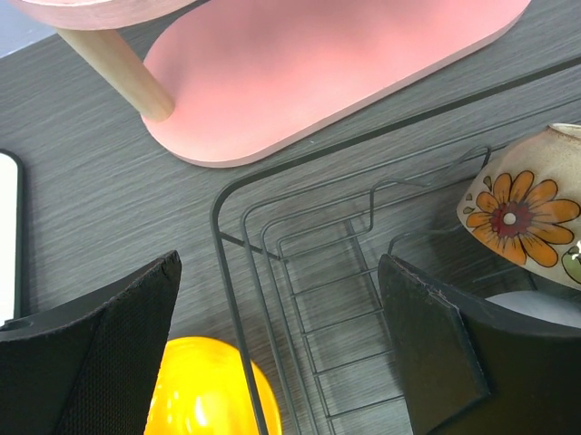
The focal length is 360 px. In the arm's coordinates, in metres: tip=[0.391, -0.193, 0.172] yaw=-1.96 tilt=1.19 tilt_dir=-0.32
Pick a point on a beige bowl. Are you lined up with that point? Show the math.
Beige bowl: pixel (519, 207)
Going straight down, the gripper lands at: (316, 297)
Gap right in the picture: about 0.117 m
Gap up in the picture: about 0.034 m
Picture right, in the arm's axes = (cos(yaw), sin(yaw)) = (cos(-1.96), sin(-1.96)) = (-0.379, -0.925)
Picture up, in the arm's axes = (-sin(yaw), cos(yaw)) = (0.925, -0.379)
Move = gap right * picture right + gap up * picture up = 0.117 * (-0.379, -0.925) + 0.034 * (0.925, -0.379) = (-0.013, -0.121) m
New position = tip + move = (0.391, -0.193) + (-0.013, -0.121) = (0.378, -0.314) m
Distance to move = sqrt((-0.013)^2 + (-0.121)^2) = 0.122 m
Lined up (within 0.02 m)? 0.122 >= 0.02, so no
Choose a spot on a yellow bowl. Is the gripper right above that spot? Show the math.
Yellow bowl: pixel (201, 398)
Going straight down, the gripper lands at: (316, 297)
Gap right in the picture: about -0.092 m
Gap up in the picture: about -0.078 m
Picture right, in the arm's axes = (cos(yaw), sin(yaw)) = (cos(-1.96), sin(-1.96)) = (-0.379, -0.925)
Picture up, in the arm's axes = (-sin(yaw), cos(yaw)) = (0.925, -0.379)
Move = gap right * picture right + gap up * picture up = -0.092 * (-0.379, -0.925) + (-0.078) * (0.925, -0.379) = (-0.037, 0.115) m
New position = tip + move = (0.391, -0.193) + (-0.037, 0.115) = (0.354, -0.078) m
Distance to move = sqrt((-0.037)^2 + 0.115^2) = 0.121 m
Lined up (within 0.02 m)? 0.121 >= 0.02, so no
